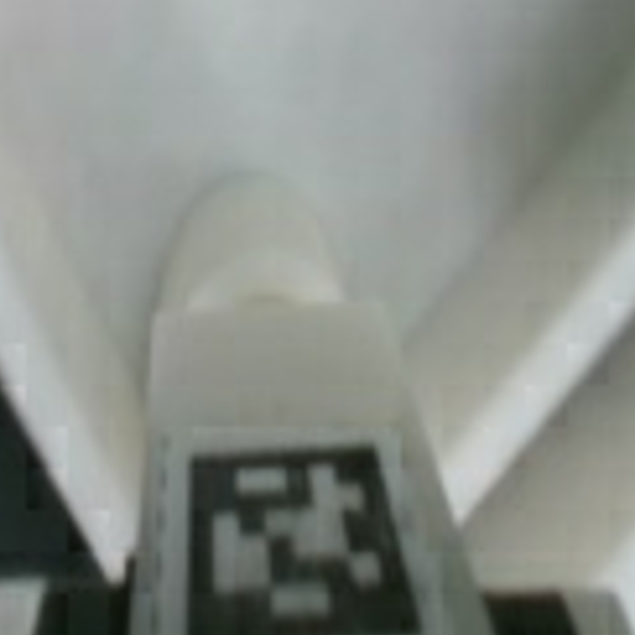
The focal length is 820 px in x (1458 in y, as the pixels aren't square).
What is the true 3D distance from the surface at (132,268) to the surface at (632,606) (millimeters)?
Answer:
approx. 86 mm
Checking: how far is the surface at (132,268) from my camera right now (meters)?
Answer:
approx. 0.141 m
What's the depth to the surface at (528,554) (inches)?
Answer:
approx. 5.5 in
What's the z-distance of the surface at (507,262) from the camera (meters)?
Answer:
approx. 0.148 m
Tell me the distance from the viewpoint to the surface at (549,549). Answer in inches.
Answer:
approx. 5.5 in
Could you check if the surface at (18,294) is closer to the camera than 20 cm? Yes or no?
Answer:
yes
